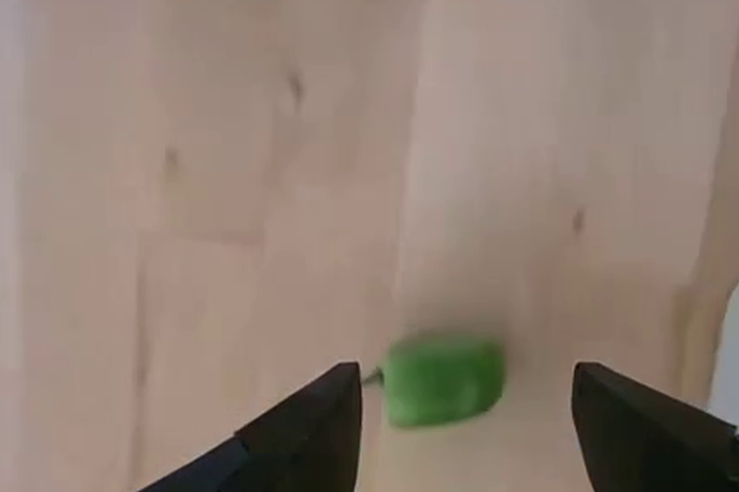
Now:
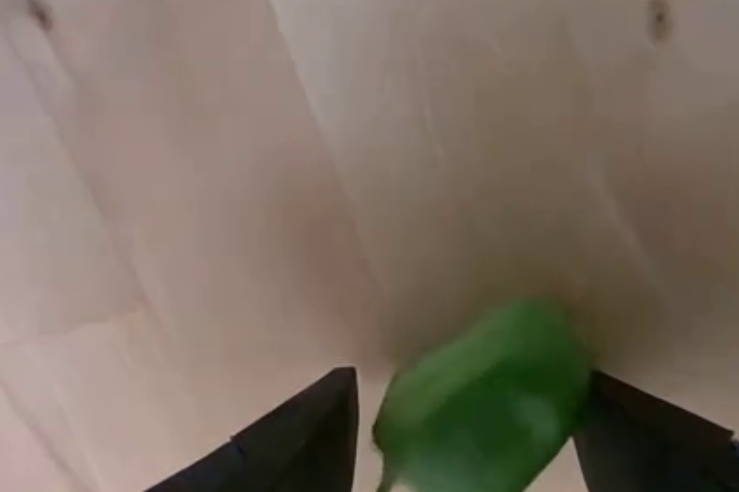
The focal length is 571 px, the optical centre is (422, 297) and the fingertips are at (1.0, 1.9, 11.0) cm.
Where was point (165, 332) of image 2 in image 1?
[261, 267]
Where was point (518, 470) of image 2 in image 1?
[443, 411]
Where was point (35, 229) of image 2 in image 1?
[224, 179]
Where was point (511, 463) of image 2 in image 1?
[443, 405]
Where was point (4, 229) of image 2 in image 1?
[204, 169]
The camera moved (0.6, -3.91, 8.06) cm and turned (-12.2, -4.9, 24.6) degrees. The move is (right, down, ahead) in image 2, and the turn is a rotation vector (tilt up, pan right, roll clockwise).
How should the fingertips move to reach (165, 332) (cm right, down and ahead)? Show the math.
Match in image 1: (261, 267)
Lens distortion: small
With the camera's turn undone = (261, 267) rotated by (12.2, 4.9, -24.6) degrees = (285, 208)
Disparity in y = 208 - 332 = -124 px
Pixels from centre = 208 - 297 = -89 px
Depth = (focal length * move down - pixels from centre * move ahead) / disparity = (571 * (-3.91) - (-89) * 8.06) / (-124) = (-2232.61 - (-717.34)) / (-124) = -1515.27 / (-124) = 12.2 cm
Right of the camera = (x - centre x) * depth / focal length = (165 - 422) * 12.2 / 571 = -5.5 cm
Down from the camera = (y - centre y) * depth / focal length = (332 - 297) * 12.2 / 571 = 0.7 cm
From the fingertips = (right, down, depth) - fingertips = (-5.5, 0.7, 12.2) - (1.0, 1.9, 11.0) = (-6.5, -1.2, 1.2) cm
Between the fingers? no
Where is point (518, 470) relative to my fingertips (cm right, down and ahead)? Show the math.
Match in image 1: (443, 411)
Lens distortion: small
With the camera's turn undone = (443, 411) rotated by (12.2, 4.9, -24.6) degrees = (510, 263)
Disparity in y = 263 - 470 = -207 px
Pixels from centre = 263 - 297 = -34 px
Depth = (focal length * move down - pixels from centre * move ahead) / disparity = (571 * (-3.91) - (-34) * 8.06) / (-207) = (-2232.61 - (-274.04)) / (-207) = -1958.57 / (-207) = 9.5 cm
Right of the camera = (x - centre x) * depth / focal length = (518 - 422) * 9.5 / 571 = 1.6 cm
Down from the camera = (y - centre y) * depth / focal length = (470 - 297) * 9.5 / 571 = 2.9 cm
From the fingertips = (right, down, depth) - fingertips = (1.6, 2.9, 9.5) - (1.0, 1.9, 11.0) = (0.6, 1.0, -1.5) cm
Between the fingers? yes
